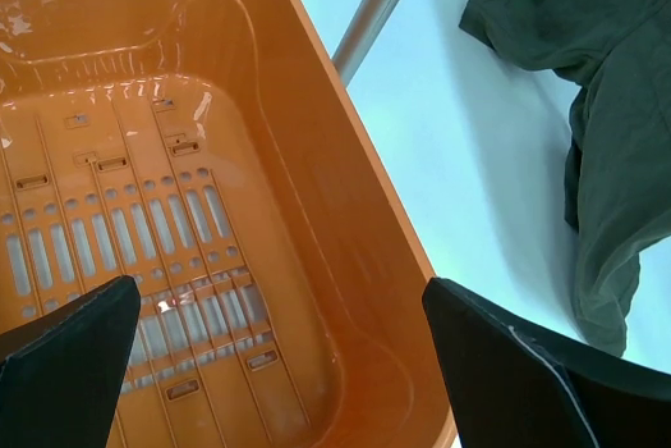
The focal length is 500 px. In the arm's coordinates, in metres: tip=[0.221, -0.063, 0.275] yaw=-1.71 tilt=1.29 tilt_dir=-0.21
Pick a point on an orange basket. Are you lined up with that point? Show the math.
Orange basket: pixel (366, 210)
Where the gripper would land, going straight down: (212, 384)
Error right in the image ≈ 0.080 m
Error up in the image ≈ 0.096 m
Image right, in the arm's axes = (cos(yaw), sin(yaw)) = (cos(-1.71), sin(-1.71)) = (-0.139, -0.990)
Image up, in the arm's axes = (-sin(yaw), cos(yaw)) = (0.990, -0.139)
Move = error right × image right + error up × image up = 0.080 × (-0.139, -0.990) + 0.096 × (0.990, -0.139) = (0.084, -0.093) m
Target = tip + move = (0.221, -0.063) + (0.084, -0.093) = (0.305, -0.156) m
Distance to move = √(0.084² + (-0.093)²) = 0.125 m
Lined up (within 0.02 m)? 0.125 ≥ 0.02, so no
